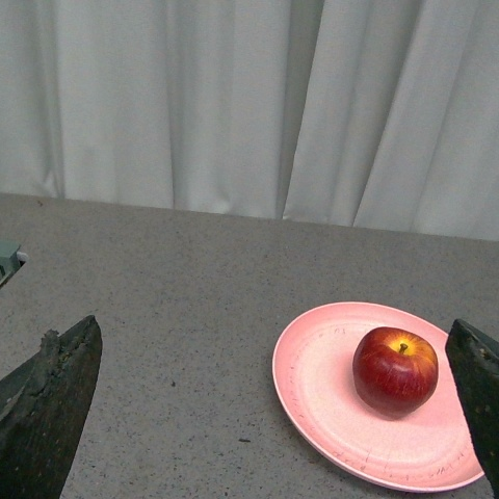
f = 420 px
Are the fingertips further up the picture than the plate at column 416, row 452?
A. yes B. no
A

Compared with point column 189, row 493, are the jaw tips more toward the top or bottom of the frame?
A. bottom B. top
B

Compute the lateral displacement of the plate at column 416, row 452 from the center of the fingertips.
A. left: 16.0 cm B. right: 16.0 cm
B

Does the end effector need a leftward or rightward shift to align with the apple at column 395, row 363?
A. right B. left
A

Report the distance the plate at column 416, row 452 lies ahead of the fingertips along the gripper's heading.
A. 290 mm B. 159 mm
B

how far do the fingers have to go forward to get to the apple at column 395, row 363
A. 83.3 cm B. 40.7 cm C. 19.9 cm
C

